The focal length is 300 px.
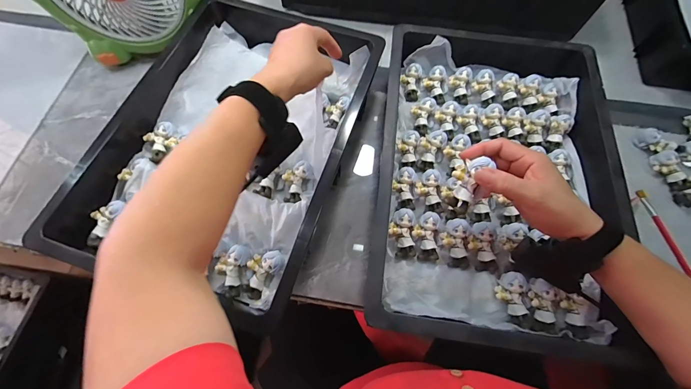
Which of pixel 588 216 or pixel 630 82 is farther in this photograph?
pixel 630 82

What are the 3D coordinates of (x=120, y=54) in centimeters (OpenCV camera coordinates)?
(-39.0, -24.3, 51.4)

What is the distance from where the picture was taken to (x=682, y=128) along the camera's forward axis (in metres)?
0.459

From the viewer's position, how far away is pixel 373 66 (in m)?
0.448

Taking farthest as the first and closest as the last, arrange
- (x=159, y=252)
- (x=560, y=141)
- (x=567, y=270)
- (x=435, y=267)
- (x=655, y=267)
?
(x=560, y=141)
(x=435, y=267)
(x=567, y=270)
(x=655, y=267)
(x=159, y=252)

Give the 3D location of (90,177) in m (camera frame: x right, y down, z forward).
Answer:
(-0.342, -0.022, 0.398)

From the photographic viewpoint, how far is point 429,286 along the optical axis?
1.242 ft

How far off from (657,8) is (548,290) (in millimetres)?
526

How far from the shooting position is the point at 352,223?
448 millimetres

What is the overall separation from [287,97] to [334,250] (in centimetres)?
23.1

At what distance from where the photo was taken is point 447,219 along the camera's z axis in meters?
0.412

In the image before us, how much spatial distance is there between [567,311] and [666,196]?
0.832ft

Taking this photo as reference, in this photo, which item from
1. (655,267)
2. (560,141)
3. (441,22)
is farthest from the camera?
(441,22)

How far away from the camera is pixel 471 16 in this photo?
579 millimetres

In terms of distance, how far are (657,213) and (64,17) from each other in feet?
3.056

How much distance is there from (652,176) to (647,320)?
0.278 m

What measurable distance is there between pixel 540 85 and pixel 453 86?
13.6cm

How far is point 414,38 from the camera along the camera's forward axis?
46.5cm

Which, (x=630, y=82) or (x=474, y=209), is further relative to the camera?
(x=630, y=82)

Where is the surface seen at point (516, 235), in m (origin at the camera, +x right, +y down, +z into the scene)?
(0.219, 0.053, 0.381)

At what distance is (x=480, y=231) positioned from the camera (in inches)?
15.38

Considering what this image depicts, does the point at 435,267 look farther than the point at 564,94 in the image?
No

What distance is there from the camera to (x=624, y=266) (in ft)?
0.926
